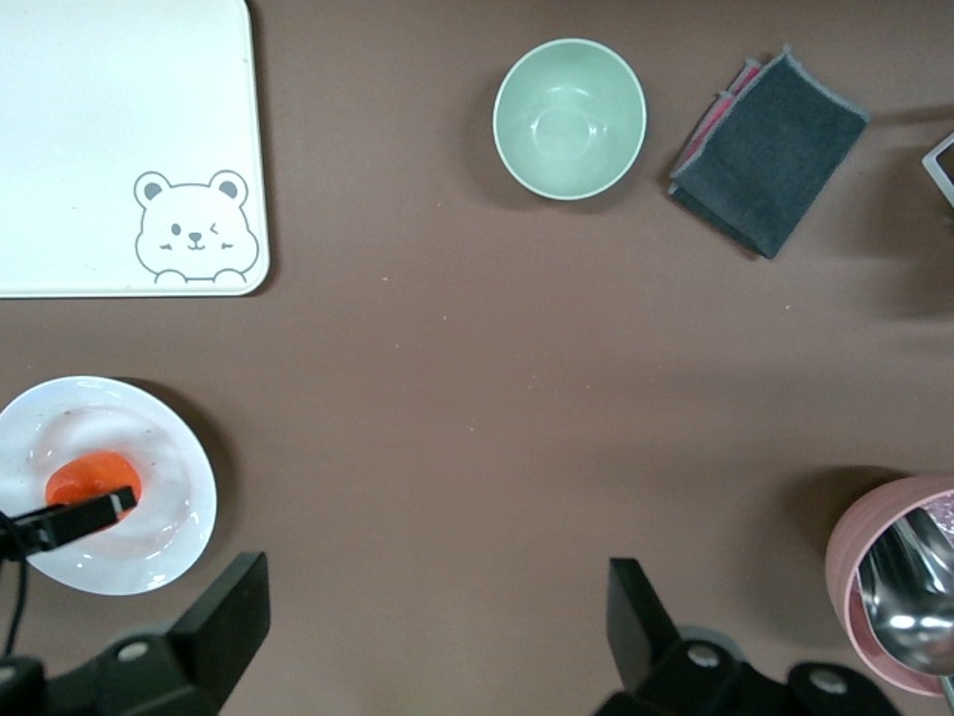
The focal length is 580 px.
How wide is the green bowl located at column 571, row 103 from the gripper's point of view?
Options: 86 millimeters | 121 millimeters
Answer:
121 millimeters
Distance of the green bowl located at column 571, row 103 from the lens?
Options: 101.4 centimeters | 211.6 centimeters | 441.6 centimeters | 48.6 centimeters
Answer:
48.6 centimeters
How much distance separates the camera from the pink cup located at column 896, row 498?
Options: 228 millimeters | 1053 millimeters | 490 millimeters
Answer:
490 millimeters
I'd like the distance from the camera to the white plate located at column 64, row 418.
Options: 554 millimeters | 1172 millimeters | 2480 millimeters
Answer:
554 millimeters
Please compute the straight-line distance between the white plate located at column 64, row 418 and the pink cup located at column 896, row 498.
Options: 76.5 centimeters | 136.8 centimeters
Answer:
76.5 centimeters
